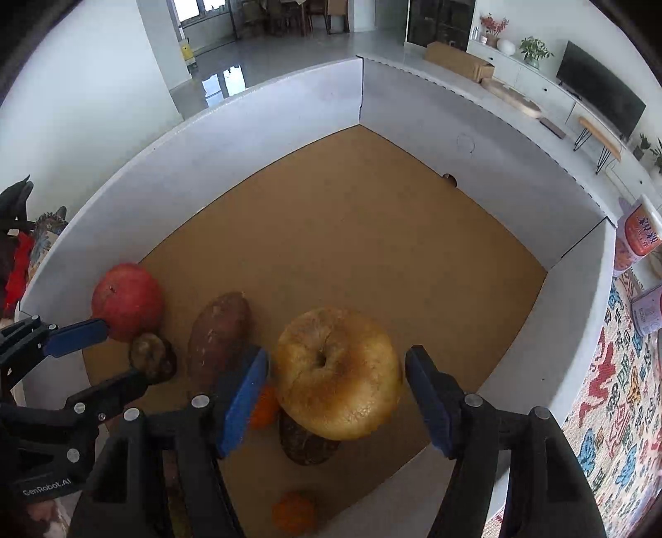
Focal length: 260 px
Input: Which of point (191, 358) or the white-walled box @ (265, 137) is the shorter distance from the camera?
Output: Point (191, 358)
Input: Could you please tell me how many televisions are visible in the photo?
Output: There is one television visible.
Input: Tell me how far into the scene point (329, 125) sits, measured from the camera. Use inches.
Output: 10.0 inches
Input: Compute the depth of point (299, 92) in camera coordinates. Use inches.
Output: 7.6 inches
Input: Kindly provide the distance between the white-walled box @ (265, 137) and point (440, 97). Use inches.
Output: 6.8 inches
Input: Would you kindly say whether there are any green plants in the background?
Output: Yes, there are.
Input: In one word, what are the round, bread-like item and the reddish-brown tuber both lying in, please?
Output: Box
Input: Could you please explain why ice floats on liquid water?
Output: Ice floats because it is less dense than liquid water.
